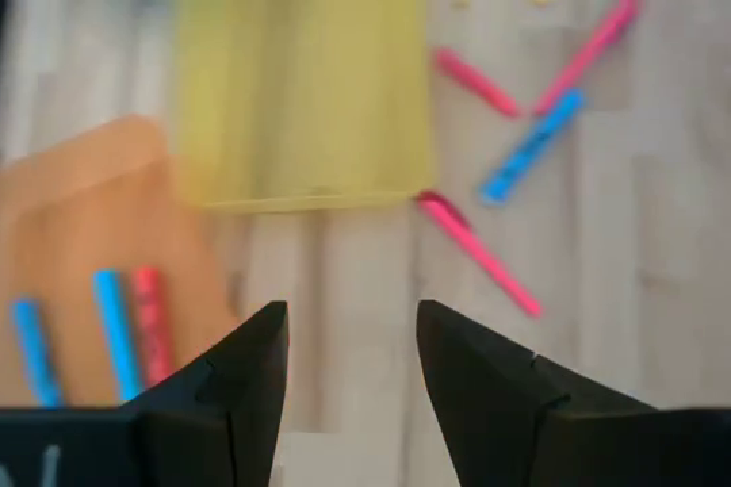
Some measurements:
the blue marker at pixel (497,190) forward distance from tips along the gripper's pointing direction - 0.25 m
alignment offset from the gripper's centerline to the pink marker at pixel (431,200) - 0.08 m to the right, 0.03 m down
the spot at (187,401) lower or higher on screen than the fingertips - lower
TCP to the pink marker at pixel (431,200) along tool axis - 0.26 m
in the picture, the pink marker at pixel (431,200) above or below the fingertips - above
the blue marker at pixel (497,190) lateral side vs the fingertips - right
